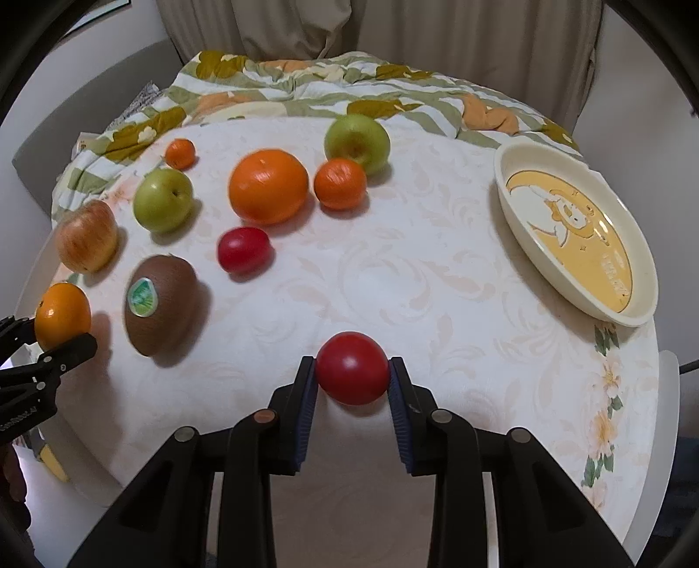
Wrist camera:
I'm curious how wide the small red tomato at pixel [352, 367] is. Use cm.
about 3.3 cm
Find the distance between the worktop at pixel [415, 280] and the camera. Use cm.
about 15.9 cm
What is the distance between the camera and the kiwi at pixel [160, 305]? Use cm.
about 11.8 cm
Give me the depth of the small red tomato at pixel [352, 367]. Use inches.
about 4.0 in
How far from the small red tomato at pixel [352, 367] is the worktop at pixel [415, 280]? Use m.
about 0.078 m
